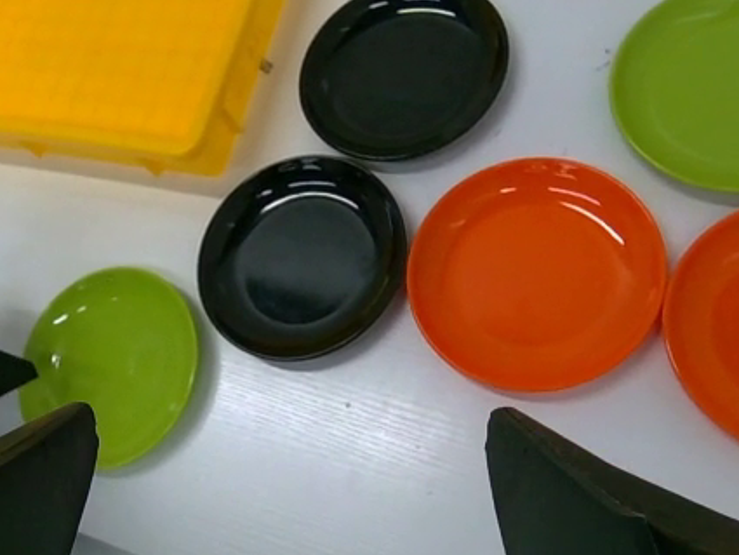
If this photo were rotated 90 degrees clockwise, would the orange plate at (536, 268) end up nearer the top or bottom?
[A] top
[B] bottom
Answer: [B]
If the orange plate at (536, 268) were pushed to the right in the image, would it end up nearer the photo's centre?
[A] no
[B] yes
Answer: [A]
Would the lime-green plate at (734, 77) be in the half of this photo touching the neighbouring image if the neighbour went on the left?
[A] no
[B] yes
Answer: [A]
